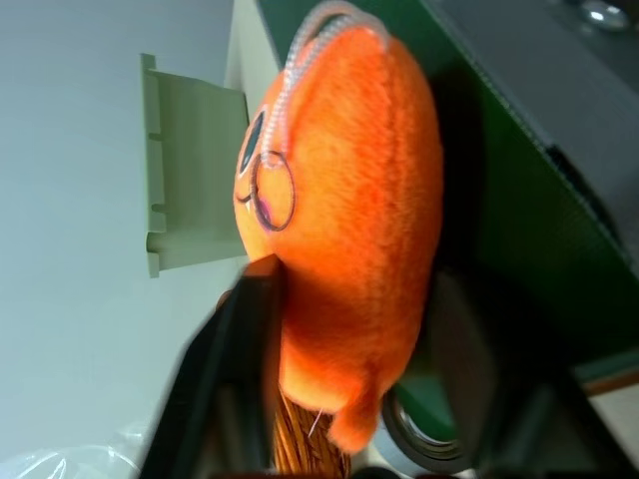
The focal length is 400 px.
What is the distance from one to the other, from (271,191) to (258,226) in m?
0.011

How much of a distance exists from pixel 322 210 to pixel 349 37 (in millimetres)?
36

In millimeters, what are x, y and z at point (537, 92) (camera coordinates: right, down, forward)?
(43, -29, 77)

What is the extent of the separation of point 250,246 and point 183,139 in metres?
0.435

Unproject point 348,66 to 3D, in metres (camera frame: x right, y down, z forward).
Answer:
(0.006, -0.035, 0.079)

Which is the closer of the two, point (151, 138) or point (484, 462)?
point (484, 462)

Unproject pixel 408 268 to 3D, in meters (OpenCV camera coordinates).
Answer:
(0.019, 0.006, 0.082)

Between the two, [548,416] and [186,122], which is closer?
[548,416]

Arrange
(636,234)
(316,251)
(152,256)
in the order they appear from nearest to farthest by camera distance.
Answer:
1. (636,234)
2. (316,251)
3. (152,256)

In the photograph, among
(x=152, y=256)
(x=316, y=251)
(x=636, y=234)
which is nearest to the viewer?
(x=636, y=234)

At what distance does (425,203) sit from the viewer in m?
0.079

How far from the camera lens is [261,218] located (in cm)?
10.1

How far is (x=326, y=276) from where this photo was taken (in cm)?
8.7

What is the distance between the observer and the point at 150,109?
48.1 centimetres

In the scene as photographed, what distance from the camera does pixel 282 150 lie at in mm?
92

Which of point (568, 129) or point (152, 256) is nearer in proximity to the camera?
point (568, 129)

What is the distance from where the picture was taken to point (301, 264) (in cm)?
9.1

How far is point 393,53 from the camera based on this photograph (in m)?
0.078

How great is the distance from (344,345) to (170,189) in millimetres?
417

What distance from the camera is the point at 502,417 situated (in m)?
0.076

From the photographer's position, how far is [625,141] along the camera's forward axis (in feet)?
0.215

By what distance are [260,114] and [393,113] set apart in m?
0.052

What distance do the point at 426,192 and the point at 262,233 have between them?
0.043m
